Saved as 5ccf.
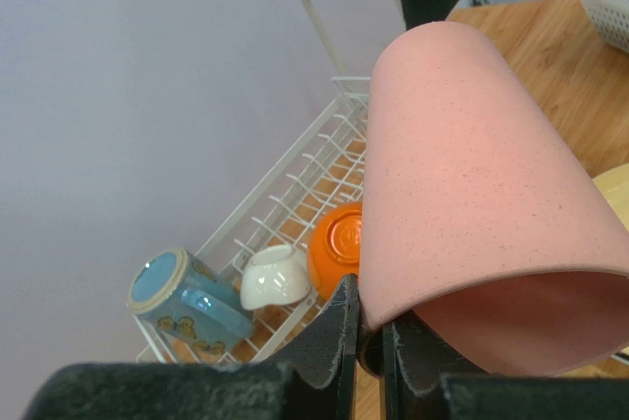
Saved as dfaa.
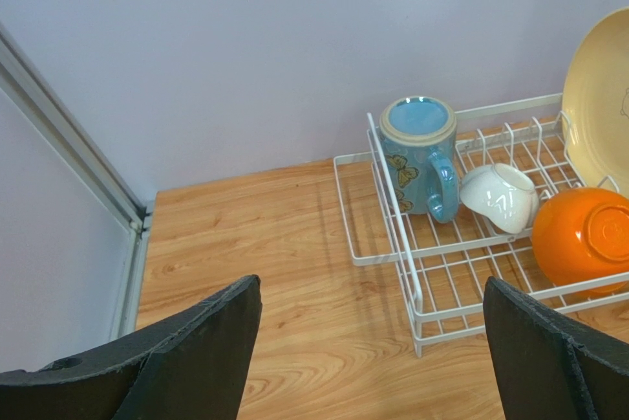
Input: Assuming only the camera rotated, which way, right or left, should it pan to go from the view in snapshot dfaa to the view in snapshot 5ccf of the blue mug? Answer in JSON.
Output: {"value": "right"}
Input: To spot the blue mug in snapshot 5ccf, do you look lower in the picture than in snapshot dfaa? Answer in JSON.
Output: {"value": "yes"}
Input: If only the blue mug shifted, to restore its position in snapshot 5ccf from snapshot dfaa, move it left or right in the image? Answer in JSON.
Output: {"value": "left"}
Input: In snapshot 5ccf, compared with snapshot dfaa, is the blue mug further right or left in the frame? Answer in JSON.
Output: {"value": "left"}
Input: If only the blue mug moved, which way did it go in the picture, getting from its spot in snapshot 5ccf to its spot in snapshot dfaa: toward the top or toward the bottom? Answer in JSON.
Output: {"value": "toward the top"}
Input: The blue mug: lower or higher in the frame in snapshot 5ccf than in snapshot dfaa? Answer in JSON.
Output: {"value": "lower"}
